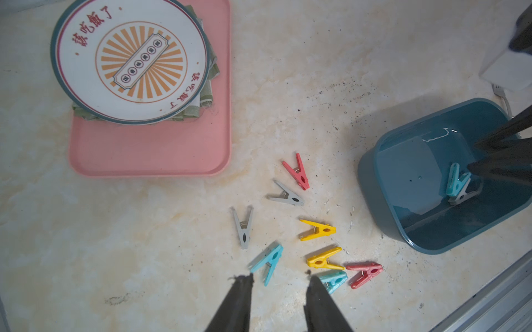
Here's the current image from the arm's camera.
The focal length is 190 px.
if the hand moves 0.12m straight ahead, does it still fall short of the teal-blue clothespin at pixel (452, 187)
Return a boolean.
True
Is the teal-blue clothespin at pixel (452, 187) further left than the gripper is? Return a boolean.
False
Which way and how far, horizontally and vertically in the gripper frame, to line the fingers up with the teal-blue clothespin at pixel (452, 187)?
Right 0.301m; down 0.068m
